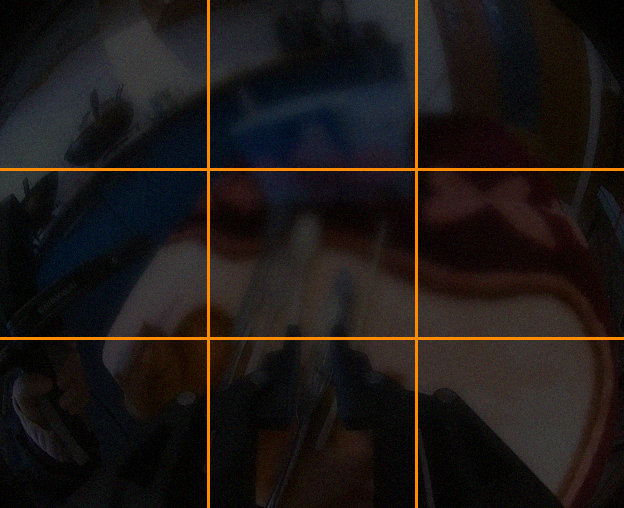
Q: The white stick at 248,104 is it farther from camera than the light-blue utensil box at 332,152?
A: Yep
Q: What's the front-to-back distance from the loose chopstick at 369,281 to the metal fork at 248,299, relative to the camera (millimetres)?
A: That's about 31 millimeters.
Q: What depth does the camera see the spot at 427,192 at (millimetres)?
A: It's roughly 252 millimeters from the lens.
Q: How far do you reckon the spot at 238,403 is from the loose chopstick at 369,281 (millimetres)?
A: Straight line: 134 millimeters.
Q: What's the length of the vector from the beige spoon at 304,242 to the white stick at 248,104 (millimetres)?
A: They're about 201 millimeters apart.
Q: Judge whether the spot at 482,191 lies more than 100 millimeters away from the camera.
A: Yep
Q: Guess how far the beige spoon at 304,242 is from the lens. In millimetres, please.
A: The depth is 216 millimeters.
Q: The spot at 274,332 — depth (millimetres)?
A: About 177 millimeters from the camera.
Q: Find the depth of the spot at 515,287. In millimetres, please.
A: 131 millimeters from the camera.
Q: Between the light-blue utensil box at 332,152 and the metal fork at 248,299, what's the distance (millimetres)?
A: Just about 156 millimeters.
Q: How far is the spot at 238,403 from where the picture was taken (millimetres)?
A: It's roughly 65 millimeters from the lens.
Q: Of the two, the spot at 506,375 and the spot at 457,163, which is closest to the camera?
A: The spot at 506,375, it seems.
